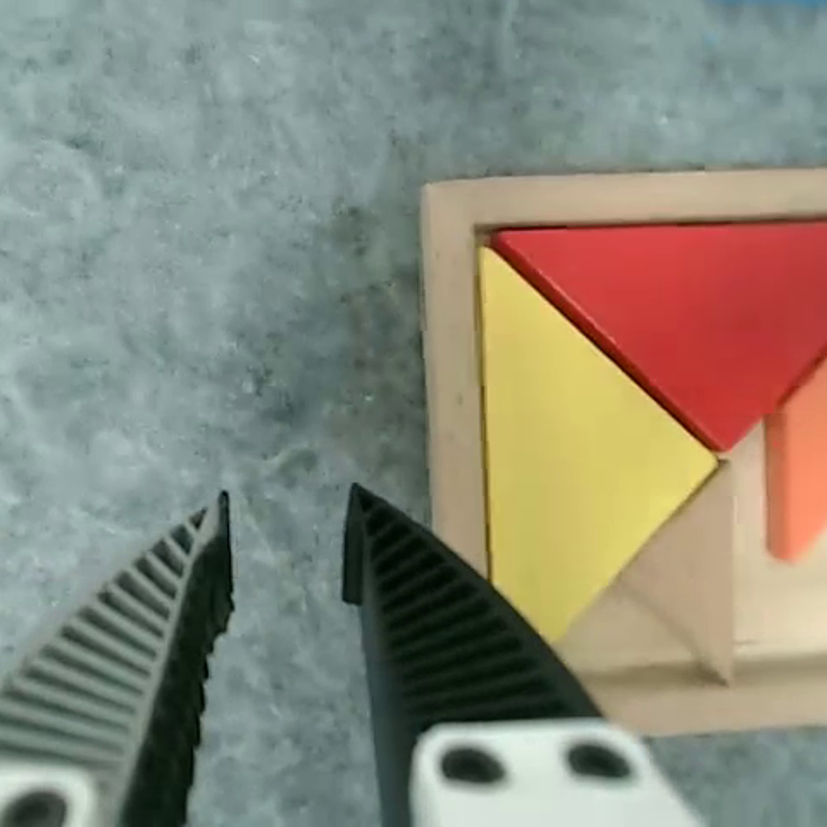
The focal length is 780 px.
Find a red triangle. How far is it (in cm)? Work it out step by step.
Location: (719, 314)
Edge pixels: (681, 226), (686, 426)
Size in pixels = √((686 − 681)² + (426 − 226)²) = 200 px
Actual size ≈ 4.3 cm
Distance from the camera = focal length × actual size / size in pixels = 780 × 4.3 / 200 = 16.8 cm
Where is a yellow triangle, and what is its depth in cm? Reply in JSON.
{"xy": [591, 464], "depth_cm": 16.5}
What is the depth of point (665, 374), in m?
0.166
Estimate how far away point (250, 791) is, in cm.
17.1
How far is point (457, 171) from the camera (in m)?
0.175
